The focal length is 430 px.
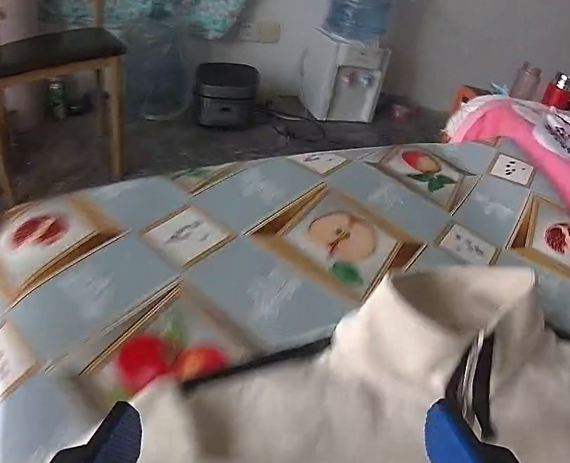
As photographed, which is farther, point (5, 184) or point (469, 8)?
point (469, 8)

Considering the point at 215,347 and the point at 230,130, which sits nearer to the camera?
the point at 215,347

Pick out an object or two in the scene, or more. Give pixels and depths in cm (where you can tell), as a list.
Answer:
- fruit-print tablecloth (211, 242): 39.1 cm
- water dispenser (352, 60)
- wooden chair (50, 53): 99.3 cm

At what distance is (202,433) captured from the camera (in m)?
0.231

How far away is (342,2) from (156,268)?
62.86 inches

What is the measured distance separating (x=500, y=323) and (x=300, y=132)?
1.513 meters

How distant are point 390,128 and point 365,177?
1.505m

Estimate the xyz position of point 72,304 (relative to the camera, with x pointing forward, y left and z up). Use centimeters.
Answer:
(30.9, 16.8, -5.3)

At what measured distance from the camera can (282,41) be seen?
1.782 meters

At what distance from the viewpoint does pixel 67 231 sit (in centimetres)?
37.3

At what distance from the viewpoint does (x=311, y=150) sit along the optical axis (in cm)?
160.6

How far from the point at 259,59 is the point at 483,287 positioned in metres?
1.713

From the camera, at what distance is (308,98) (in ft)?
6.232

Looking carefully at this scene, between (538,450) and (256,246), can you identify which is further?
(256,246)

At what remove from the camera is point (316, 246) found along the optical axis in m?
0.407

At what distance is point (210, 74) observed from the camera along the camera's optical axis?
156.8 cm

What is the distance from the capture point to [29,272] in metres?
0.328

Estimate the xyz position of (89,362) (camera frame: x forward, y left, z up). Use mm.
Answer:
(272, 138, -88)
